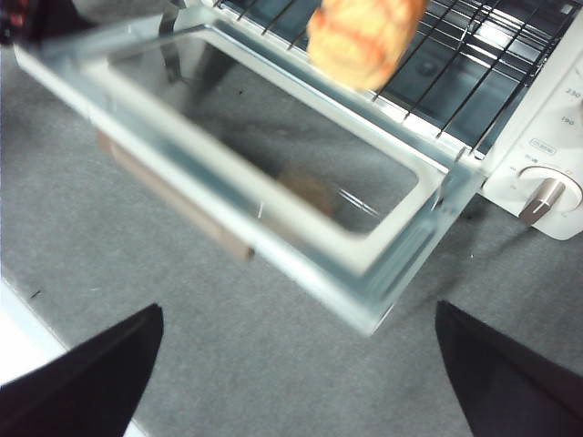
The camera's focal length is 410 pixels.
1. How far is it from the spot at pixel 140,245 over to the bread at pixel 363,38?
238 mm
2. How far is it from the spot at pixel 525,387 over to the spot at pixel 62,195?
391 mm
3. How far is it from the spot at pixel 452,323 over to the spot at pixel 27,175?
405 mm
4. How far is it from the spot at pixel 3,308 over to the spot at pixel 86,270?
74 mm
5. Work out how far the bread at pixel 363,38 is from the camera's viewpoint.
245 mm
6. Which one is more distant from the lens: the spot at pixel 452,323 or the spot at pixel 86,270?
the spot at pixel 86,270
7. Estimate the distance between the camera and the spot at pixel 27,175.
382 mm
